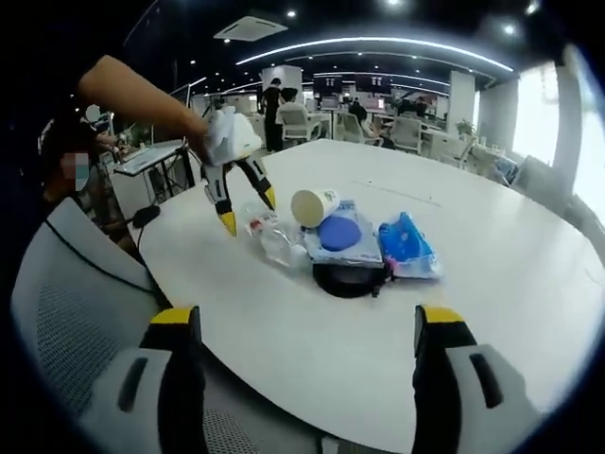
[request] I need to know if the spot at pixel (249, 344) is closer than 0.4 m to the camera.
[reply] Yes.
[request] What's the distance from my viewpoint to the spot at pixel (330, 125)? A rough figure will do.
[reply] 3.48 m.
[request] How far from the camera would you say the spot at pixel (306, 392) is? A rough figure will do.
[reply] 0.15 m.
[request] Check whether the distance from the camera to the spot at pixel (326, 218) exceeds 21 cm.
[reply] Yes.
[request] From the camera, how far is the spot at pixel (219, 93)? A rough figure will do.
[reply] 4.65 m.
